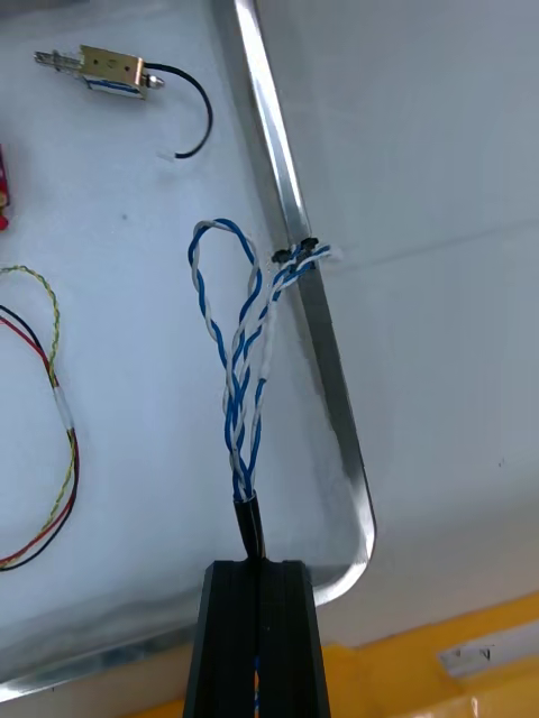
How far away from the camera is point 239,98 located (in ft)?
0.764

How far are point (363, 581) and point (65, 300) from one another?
0.240m

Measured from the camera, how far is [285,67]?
23.7 cm

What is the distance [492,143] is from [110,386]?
0.258 m

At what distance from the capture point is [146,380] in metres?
0.242

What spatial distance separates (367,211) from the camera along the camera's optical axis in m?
0.250

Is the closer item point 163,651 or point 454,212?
point 163,651

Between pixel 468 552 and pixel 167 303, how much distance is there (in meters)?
0.240

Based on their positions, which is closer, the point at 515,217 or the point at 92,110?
the point at 92,110

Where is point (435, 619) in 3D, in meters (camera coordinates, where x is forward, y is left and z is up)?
(0.280, -0.112, -0.167)

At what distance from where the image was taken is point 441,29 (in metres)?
0.245

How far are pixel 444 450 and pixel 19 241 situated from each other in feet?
0.878

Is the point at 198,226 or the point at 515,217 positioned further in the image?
the point at 515,217

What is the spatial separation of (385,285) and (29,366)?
0.202m

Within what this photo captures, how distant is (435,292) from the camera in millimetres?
259

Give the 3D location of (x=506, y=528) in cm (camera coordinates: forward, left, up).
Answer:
(27.9, -15.7, -10.8)

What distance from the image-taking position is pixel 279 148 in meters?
0.230

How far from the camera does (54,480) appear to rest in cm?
24.2

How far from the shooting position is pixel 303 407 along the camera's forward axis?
0.252 m

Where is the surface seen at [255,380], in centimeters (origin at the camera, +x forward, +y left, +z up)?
(24.9, 0.3, -1.2)

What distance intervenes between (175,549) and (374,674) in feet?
0.438
